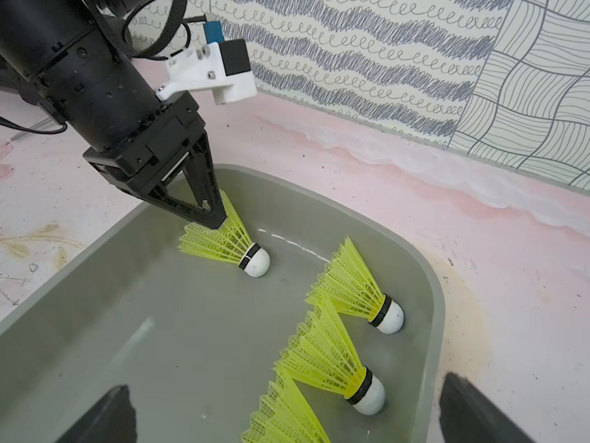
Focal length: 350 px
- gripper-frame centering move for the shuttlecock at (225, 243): 5.6 centimeters to the left; 8.6 centimeters down
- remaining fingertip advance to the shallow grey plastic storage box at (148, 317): 16.3 centimeters
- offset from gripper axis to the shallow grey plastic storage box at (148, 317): 11.8 centimeters to the left; 12.9 centimeters down
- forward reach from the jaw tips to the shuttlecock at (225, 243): 20.5 centimeters
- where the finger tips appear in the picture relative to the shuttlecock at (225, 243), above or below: below
